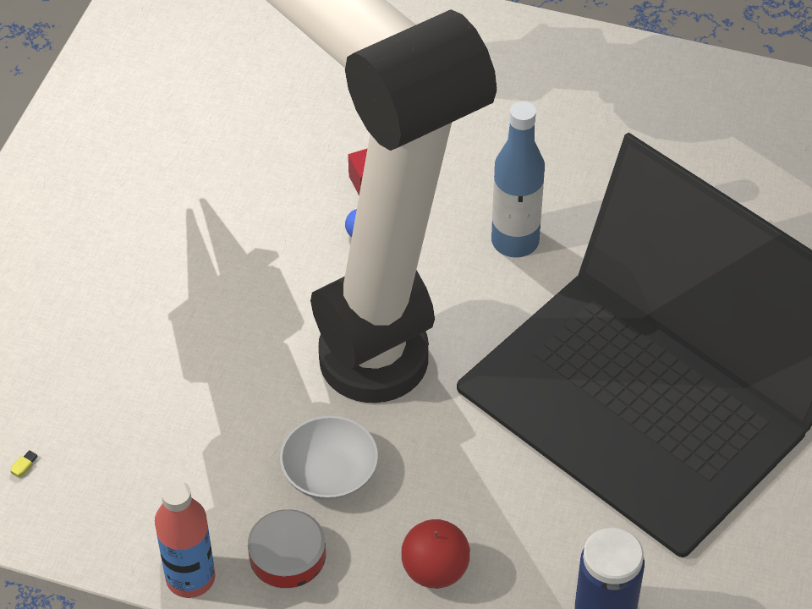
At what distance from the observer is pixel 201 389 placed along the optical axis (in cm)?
237.3

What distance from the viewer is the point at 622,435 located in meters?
2.316

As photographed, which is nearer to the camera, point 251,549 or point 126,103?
point 251,549

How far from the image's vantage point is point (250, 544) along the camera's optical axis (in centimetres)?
220.1

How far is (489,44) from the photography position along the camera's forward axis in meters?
2.728

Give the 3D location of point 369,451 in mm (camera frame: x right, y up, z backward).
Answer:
(-42, -167, -2294)

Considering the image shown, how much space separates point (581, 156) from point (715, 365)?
0.374m

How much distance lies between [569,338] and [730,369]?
0.633ft

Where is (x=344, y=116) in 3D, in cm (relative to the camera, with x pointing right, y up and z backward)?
(-8.1, 24.7, -264.6)

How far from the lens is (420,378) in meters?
2.371

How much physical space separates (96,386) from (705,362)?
0.720 m

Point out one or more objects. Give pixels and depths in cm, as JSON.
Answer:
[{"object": "plug", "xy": [23, 463], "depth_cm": 229.8}, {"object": "jar", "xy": [610, 571], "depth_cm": 207.8}]

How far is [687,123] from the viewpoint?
263.5 cm

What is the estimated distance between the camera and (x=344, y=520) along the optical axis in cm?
226.0

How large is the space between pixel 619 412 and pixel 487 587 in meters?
0.275

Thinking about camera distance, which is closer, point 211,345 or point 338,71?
point 211,345

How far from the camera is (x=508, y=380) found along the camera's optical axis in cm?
236.5

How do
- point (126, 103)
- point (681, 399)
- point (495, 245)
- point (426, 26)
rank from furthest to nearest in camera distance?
1. point (126, 103)
2. point (495, 245)
3. point (681, 399)
4. point (426, 26)
